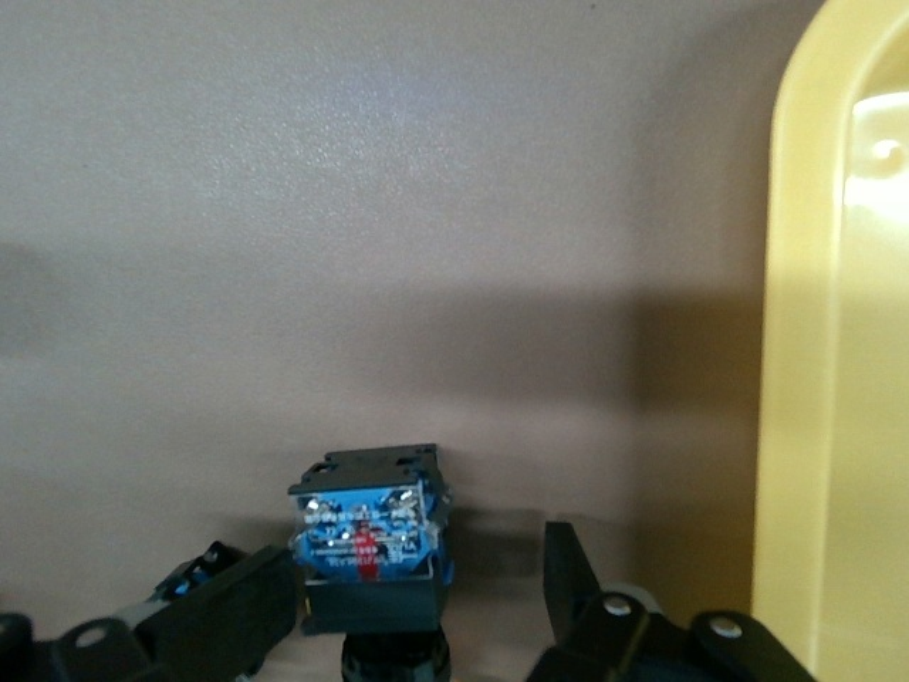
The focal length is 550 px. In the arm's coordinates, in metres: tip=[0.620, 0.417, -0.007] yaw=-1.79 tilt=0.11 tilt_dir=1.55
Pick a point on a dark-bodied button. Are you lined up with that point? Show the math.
Dark-bodied button: at (371, 540)
Where the gripper would land: (421, 543)
Gap right in the picture ≈ -0.007 m
Gap up in the picture ≈ 0.016 m
Picture right, in the arm's axes = (cos(yaw), sin(yaw)) = (cos(-1.79), sin(-1.79)) = (-0.217, -0.976)
Picture up, in the arm's axes = (-sin(yaw), cos(yaw)) = (0.976, -0.217)
Move = gap right × picture right + gap up × picture up = -0.007 × (-0.217, -0.976) + 0.016 × (0.976, -0.217) = (0.017, 0.003) m
Goal = tip + move = (0.620, 0.417) + (0.017, 0.003) = (0.637, 0.420) m
Distance to move = √(0.017² + 0.003²) = 0.017 m
Lined up (within 0.02 m)? 0.017 < 0.02, so yes
